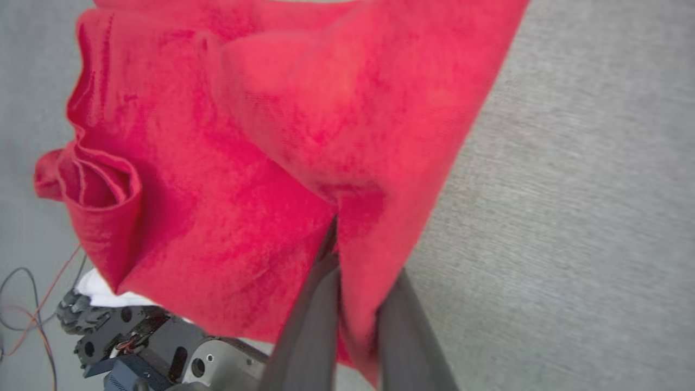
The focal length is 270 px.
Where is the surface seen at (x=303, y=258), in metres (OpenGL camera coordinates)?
(-0.021, -0.032, -0.131)

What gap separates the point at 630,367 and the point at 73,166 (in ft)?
1.001

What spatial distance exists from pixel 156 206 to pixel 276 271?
0.277 feet

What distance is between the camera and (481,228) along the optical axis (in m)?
0.122

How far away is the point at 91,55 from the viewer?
15.8cm

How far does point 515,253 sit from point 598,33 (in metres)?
0.104

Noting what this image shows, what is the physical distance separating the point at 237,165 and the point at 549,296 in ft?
0.530

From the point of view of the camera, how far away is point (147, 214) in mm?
154

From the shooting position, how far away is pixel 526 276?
11.7cm

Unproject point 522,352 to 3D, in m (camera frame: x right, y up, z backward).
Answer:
(0.081, -0.073, -0.119)

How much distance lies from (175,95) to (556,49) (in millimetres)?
196

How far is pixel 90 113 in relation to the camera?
162 mm

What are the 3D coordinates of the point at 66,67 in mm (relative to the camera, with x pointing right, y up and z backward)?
(-219, 99, -196)

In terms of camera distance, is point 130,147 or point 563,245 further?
point 130,147

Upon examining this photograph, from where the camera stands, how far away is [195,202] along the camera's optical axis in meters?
0.147

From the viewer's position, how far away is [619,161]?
109mm

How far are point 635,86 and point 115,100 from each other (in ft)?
0.894

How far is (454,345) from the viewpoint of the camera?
12.6 centimetres

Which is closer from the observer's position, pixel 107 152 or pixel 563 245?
pixel 563 245

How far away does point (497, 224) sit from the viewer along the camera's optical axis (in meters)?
0.120

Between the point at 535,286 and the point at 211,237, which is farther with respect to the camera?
the point at 211,237
